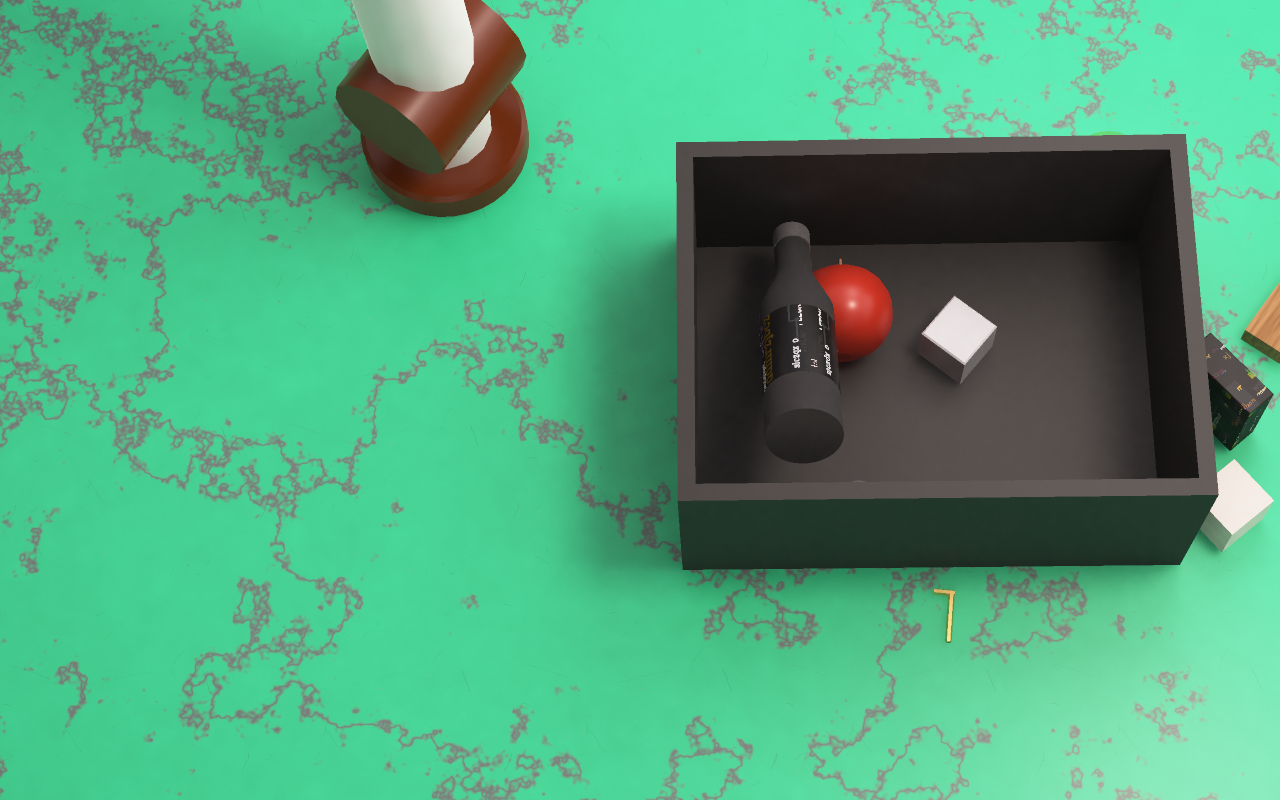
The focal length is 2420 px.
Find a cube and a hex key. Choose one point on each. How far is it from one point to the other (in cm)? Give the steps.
Cube: pixel (1235, 506), depth ≈ 191.4 cm
Hex key: pixel (949, 611), depth ≈ 193.4 cm
Gap across the image ≈ 23.9 cm
Depth gap = 193.4 - 191.4 = 2.0 cm
Straight-line distance = sqrt(gap across the image^2 + depth gap^2) = sqrt(23.9^2 + 2.0^2) = 24.0 cm
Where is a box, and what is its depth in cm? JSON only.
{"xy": [1233, 395], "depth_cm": 190.7}
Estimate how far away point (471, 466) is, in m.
2.00
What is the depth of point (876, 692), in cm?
191.6
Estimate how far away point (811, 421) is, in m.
1.82
